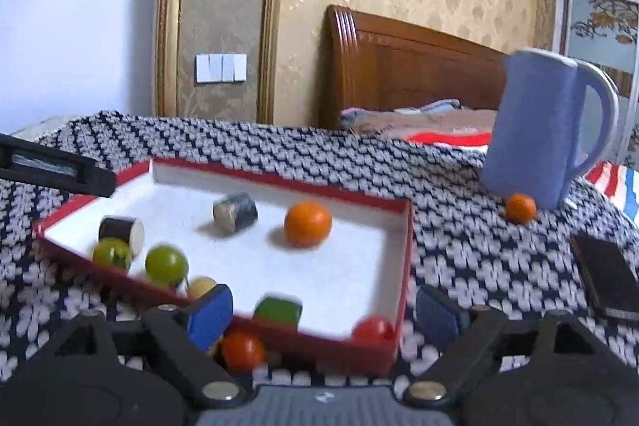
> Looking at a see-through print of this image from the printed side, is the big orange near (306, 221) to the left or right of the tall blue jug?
left
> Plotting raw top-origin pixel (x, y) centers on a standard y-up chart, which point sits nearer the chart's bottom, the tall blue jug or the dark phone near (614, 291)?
the tall blue jug
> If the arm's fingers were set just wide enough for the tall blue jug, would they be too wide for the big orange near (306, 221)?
yes
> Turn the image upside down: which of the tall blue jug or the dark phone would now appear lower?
the tall blue jug
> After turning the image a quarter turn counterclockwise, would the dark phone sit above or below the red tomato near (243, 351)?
above
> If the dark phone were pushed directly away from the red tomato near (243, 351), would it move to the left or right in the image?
right
